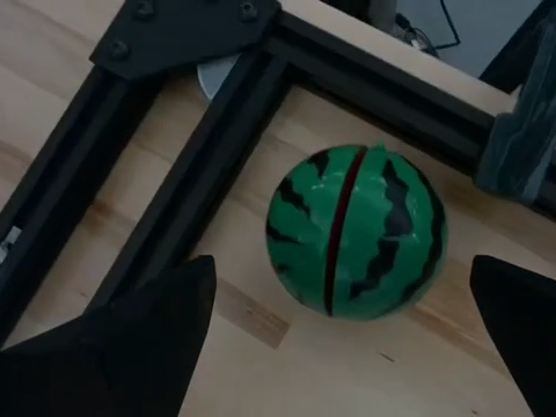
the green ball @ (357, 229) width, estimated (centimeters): 6
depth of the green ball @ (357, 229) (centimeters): 11
